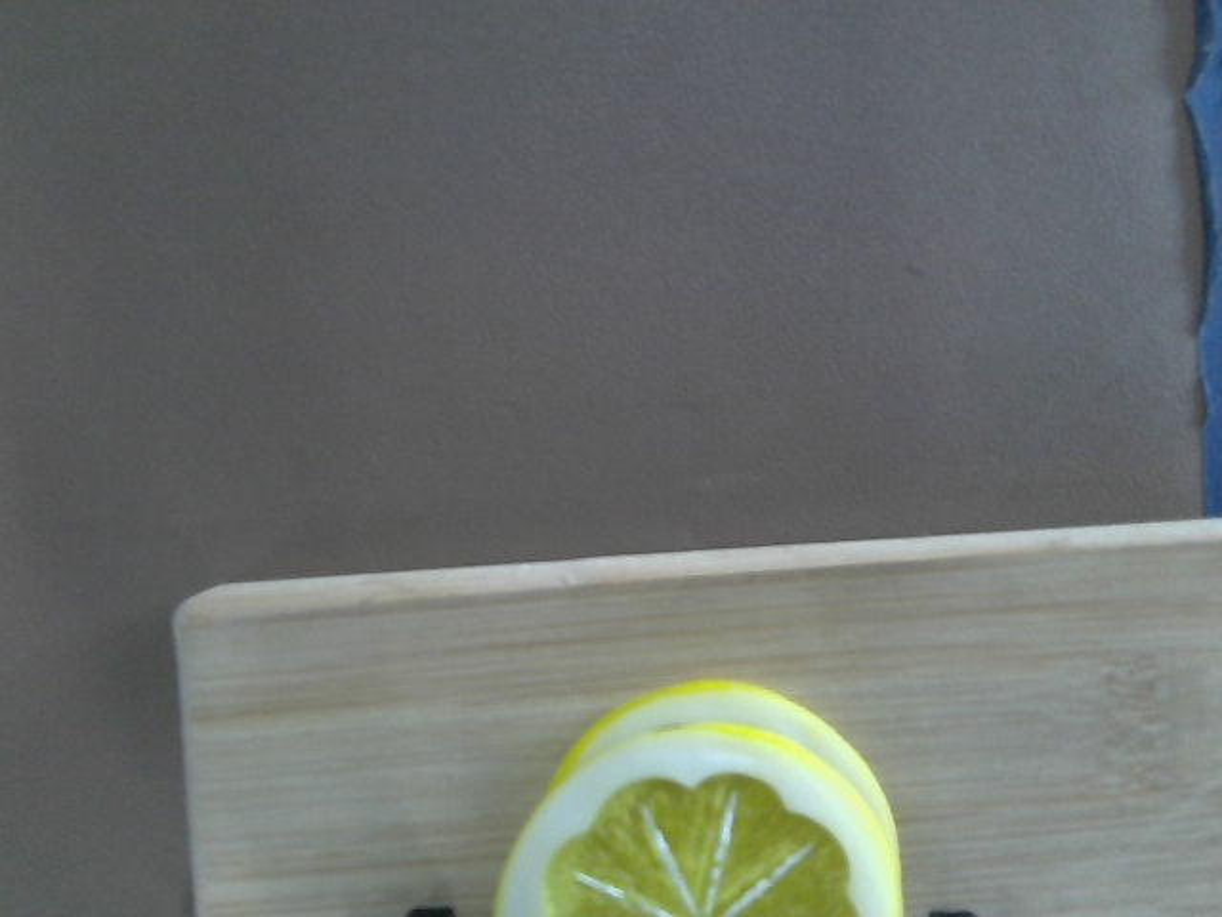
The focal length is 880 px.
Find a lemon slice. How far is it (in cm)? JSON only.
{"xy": [690, 820], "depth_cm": 13.0}
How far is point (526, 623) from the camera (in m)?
0.144
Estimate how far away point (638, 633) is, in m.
0.145
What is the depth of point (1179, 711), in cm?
14.6
